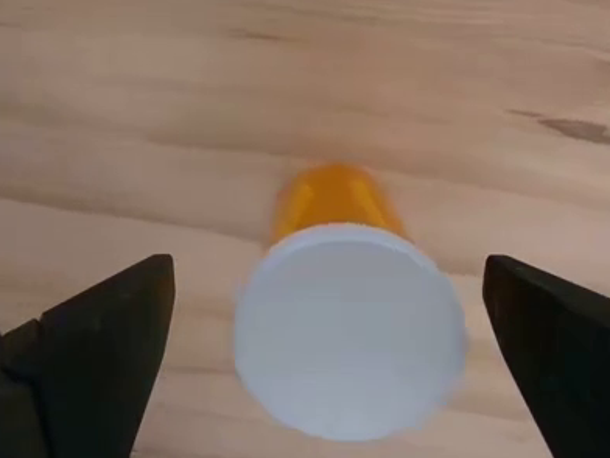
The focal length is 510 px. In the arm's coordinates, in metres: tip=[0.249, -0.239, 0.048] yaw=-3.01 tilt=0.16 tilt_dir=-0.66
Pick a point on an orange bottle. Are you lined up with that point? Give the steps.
Orange bottle: at (349, 324)
Spot straight below the gripper: (336, 271)
Error right in the picture ≈ 0.003 m
Error up in the picture ≈ -0.002 m
Picture right, in the arm's axes = (cos(yaw), sin(yaw)) = (cos(-3.01), sin(-3.01)) = (-0.991, -0.131)
Picture up, in the arm's axes = (-sin(yaw), cos(yaw)) = (0.131, -0.991)
Move = error right × picture right + error up × picture up = 0.003 × (-0.991, -0.131) + (-0.002) × (0.131, -0.991) = (-0.003, 0.002) m
Target = tip + move = (0.249, -0.239) + (-0.003, 0.002) = (0.246, -0.237) m
Distance to move = √((-0.003)² + 0.002²) = 0.004 m
Lined up (within 0.02 m)? 0.004 < 0.02, so yes
